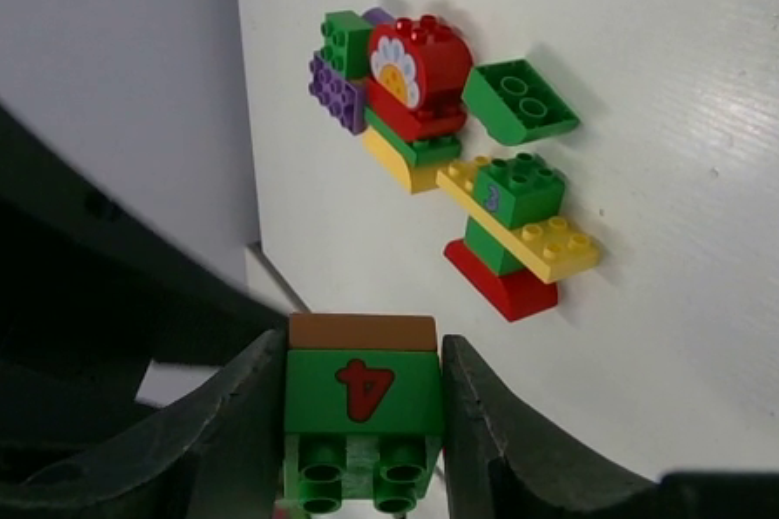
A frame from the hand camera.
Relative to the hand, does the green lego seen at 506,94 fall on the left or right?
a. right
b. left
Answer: a.
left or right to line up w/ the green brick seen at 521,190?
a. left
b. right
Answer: b.
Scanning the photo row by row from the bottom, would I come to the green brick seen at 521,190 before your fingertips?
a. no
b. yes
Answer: a.
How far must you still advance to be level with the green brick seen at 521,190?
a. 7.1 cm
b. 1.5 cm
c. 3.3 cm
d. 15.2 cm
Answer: d.
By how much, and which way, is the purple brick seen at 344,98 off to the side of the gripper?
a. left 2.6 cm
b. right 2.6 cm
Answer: a.
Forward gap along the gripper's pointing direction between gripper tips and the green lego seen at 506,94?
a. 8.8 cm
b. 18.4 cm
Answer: b.
